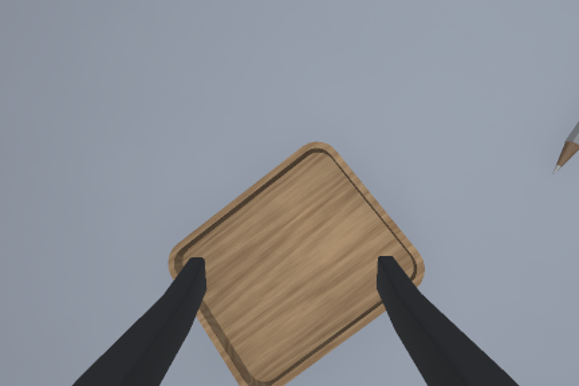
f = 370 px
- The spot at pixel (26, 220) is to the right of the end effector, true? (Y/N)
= N
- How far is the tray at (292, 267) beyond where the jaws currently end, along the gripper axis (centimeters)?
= 8.4
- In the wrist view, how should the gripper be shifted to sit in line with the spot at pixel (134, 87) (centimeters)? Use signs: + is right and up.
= [-11.6, +6.8]
